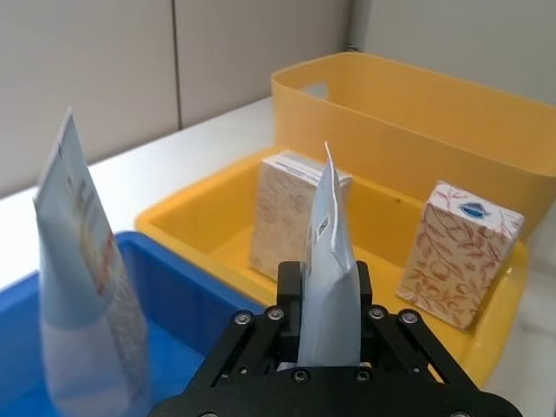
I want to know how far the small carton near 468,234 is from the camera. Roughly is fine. Roughly 0.30 m from the viewpoint.
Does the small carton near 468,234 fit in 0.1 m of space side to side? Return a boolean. True
